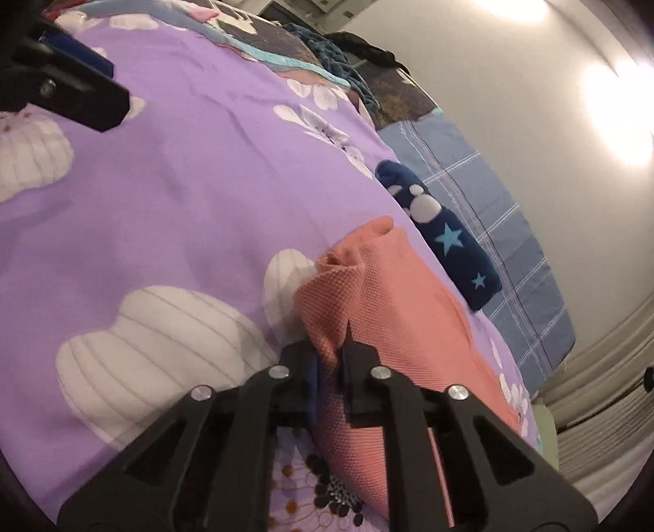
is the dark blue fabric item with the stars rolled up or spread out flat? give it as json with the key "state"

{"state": "rolled up"}

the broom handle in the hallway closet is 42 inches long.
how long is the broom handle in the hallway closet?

the broom handle is 42 inches long.

Say the depth of the point at (x=393, y=303). Measure in centimeters. Format: JSON

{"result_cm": 14.5}

What's the spatial distance between the point at (x=393, y=303) and the spot at pixel (x=301, y=73), in centimeters? Format: JSON

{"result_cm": 61.9}

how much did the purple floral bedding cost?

i can't tell what it cost from a photo.

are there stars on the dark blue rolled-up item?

yes, it has light blue stars on it.

